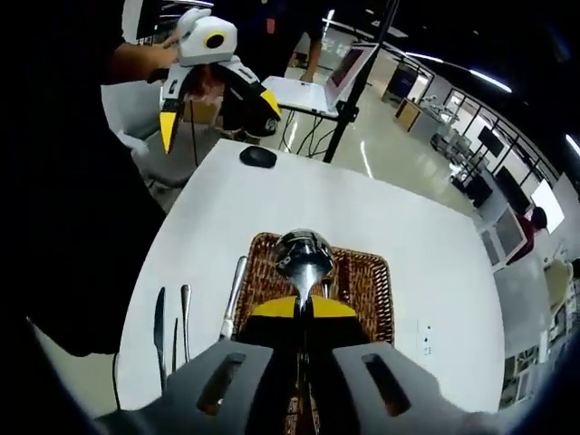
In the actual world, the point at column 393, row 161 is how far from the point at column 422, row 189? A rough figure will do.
0.7 m
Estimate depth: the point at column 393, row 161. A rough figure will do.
2.8 m
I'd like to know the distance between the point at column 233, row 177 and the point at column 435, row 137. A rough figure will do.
5.8 m
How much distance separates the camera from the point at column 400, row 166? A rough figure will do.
2.7 m
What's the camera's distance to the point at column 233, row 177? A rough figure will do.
0.4 m
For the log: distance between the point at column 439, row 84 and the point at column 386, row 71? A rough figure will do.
1.9 m
